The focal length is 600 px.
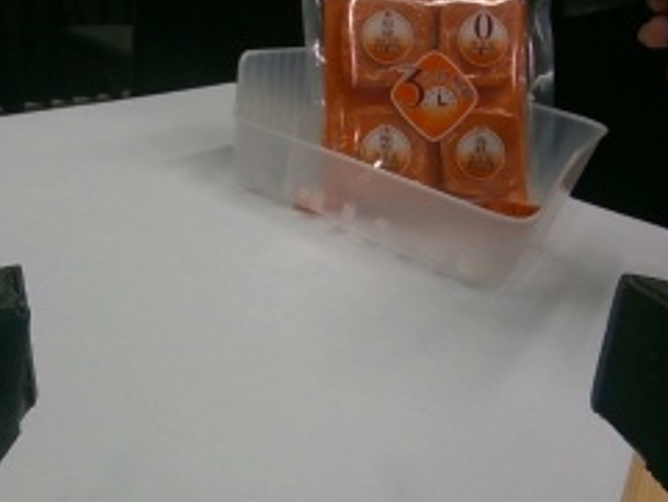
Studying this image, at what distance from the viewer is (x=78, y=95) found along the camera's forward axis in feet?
8.346

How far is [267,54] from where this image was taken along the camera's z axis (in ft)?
1.482

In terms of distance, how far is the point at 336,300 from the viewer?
0.336 metres

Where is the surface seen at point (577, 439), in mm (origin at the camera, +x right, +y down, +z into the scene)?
(106, 83, 276)

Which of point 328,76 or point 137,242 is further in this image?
point 328,76

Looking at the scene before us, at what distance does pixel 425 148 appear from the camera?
1.364 feet

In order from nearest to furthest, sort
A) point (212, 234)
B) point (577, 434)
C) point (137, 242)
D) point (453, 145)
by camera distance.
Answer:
point (577, 434) → point (137, 242) → point (212, 234) → point (453, 145)

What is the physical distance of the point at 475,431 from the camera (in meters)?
0.265

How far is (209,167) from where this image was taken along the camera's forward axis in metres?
0.474

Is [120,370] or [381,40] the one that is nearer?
[120,370]

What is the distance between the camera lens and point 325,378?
0.274 metres

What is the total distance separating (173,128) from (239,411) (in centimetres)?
36.8

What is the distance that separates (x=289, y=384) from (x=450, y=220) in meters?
0.157

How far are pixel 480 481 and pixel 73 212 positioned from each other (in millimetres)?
275

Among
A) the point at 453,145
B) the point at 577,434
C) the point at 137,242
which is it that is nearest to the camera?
the point at 577,434

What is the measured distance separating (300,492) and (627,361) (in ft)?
0.488

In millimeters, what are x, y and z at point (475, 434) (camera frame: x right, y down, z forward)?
(59, 78, 263)

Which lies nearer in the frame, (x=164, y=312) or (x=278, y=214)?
(x=164, y=312)

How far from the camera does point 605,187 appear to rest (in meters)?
0.919

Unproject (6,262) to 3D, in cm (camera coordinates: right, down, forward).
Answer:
(-17.1, 0.6, 29.7)

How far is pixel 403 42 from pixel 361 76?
34mm

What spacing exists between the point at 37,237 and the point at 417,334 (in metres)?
0.218

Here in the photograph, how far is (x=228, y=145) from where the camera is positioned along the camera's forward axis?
53.4cm
